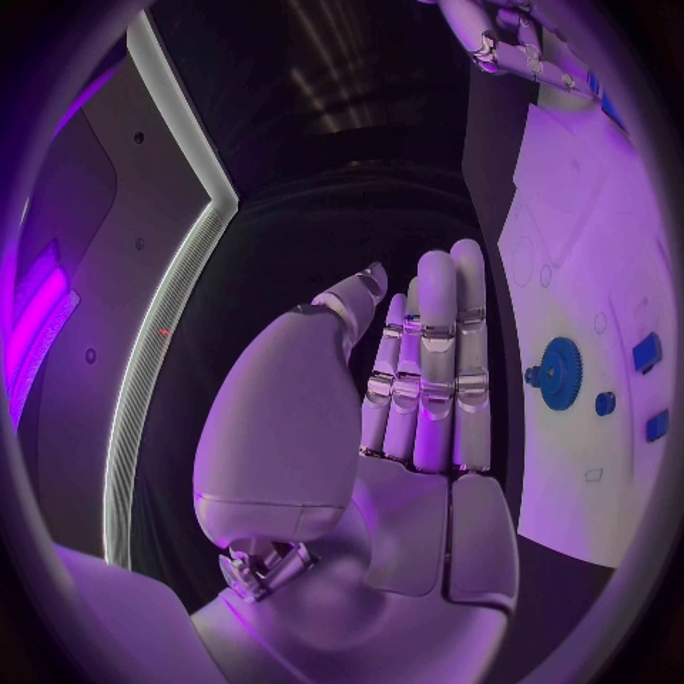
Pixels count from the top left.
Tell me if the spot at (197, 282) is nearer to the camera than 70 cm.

No.

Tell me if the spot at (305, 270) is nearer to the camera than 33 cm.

No.

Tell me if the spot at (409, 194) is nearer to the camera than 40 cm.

No.

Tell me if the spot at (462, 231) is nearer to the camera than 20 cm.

No.

